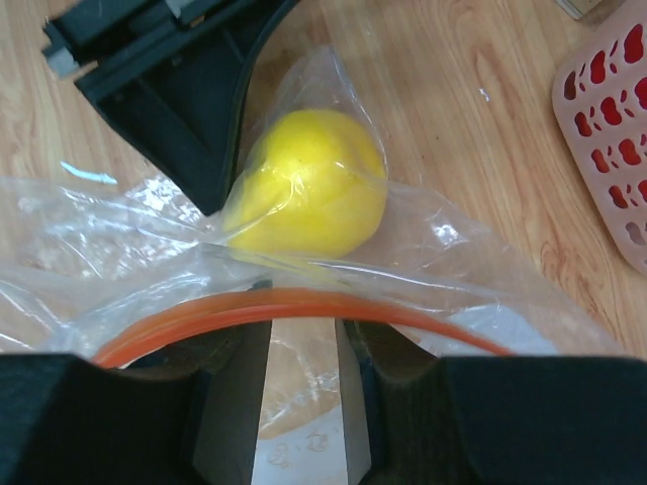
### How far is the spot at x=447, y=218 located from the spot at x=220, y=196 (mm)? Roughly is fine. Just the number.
133

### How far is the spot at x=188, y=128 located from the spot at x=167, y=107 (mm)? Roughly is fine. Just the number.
13

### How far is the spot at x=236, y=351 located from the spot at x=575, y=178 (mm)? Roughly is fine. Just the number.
244

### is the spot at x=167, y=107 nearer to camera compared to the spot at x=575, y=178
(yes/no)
Yes

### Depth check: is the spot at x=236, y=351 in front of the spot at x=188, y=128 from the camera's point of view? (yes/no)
Yes

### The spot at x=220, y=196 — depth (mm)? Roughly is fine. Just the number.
199

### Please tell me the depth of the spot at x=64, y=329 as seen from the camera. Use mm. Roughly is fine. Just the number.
222

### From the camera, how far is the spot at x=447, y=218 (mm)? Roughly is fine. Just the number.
238

